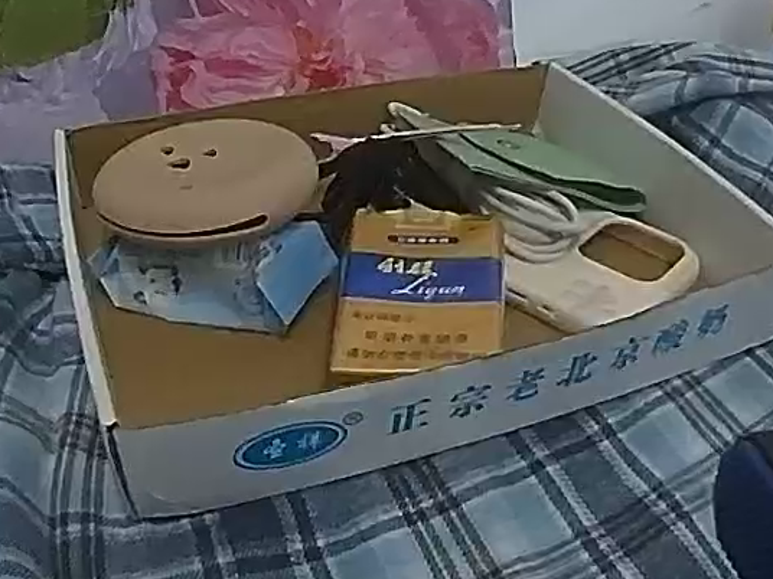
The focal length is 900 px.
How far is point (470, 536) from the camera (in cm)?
22.9
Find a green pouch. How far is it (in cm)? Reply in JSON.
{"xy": [537, 167], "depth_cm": 34.7}
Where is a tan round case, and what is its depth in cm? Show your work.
Position in the image: (199, 182)
Opposite edges: (90, 192), (318, 169)
Size in the image = sqrt((318 - 90)^2 + (192 - 169)^2) = 229 px
True size ≈ 8.5 cm
Distance = focal length * true size / size in the image = 900 * 8.5 / 229 = 33.4 cm
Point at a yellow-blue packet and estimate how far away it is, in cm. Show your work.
Position in the image: (414, 285)
Opposite edges: (339, 293), (505, 293)
Size in the image = 505 - 339 = 166 px
True size ≈ 5.6 cm
Distance = focal length * true size / size in the image = 900 * 5.6 / 166 = 30.4 cm
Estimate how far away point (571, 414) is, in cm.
27.4
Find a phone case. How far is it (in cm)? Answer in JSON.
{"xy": [619, 272], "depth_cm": 31.9}
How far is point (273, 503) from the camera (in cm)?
23.8
